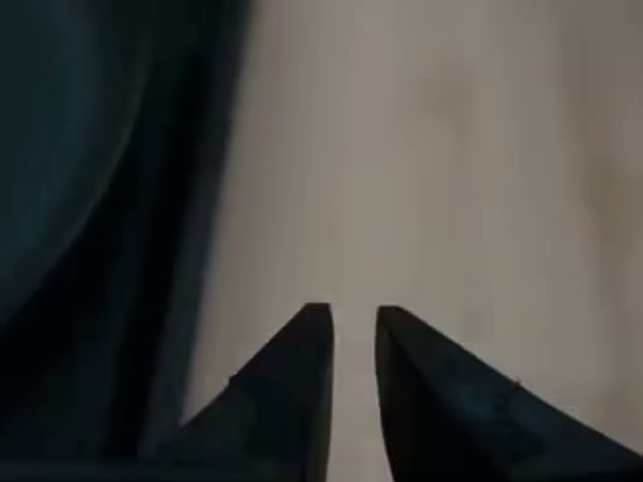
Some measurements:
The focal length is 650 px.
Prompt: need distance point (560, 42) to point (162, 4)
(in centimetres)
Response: 15.6 centimetres

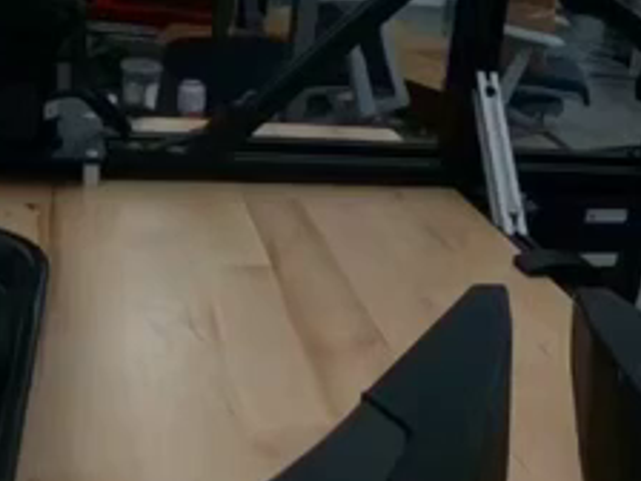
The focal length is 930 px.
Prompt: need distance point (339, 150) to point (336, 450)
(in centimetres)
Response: 75.9 centimetres

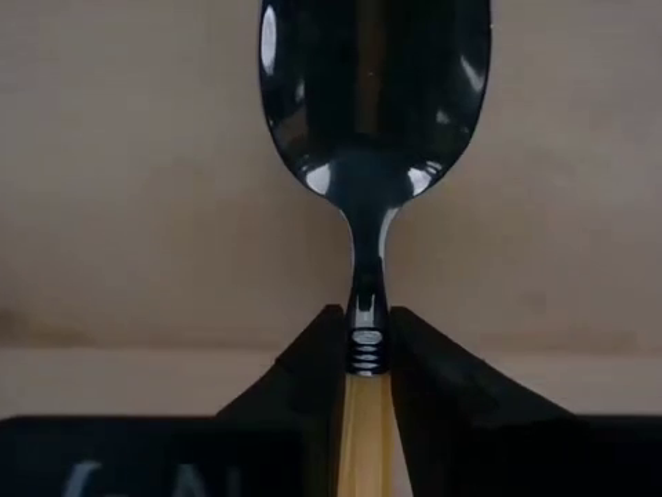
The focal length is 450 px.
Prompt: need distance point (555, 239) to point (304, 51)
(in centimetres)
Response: 7.9 centimetres

